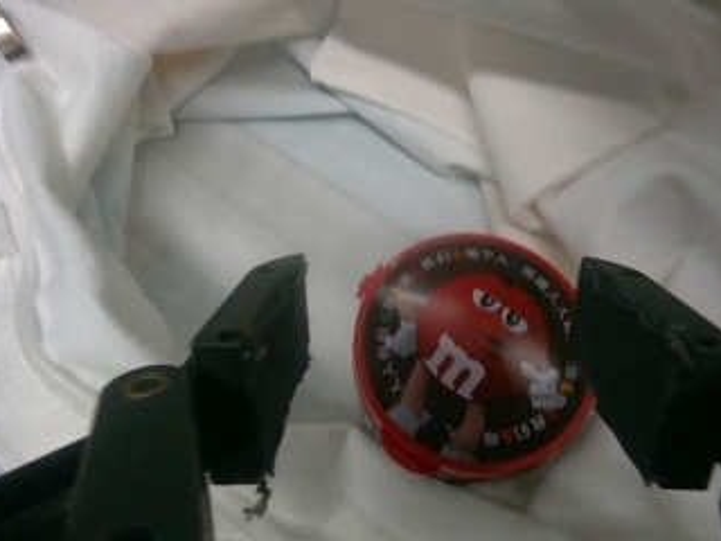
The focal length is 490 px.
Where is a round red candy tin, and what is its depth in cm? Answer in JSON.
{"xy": [476, 395], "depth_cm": 12.0}
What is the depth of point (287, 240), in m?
0.220
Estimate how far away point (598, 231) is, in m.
0.171
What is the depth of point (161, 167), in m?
0.231
